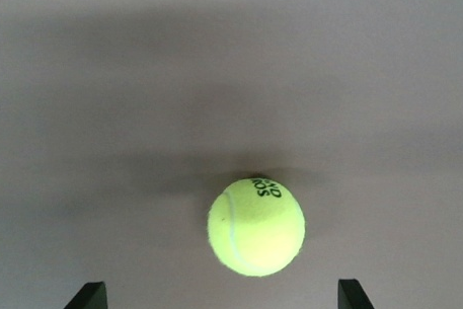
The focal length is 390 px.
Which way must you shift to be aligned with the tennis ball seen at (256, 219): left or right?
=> right
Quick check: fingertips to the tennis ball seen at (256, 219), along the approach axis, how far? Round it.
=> approx. 0.10 meters
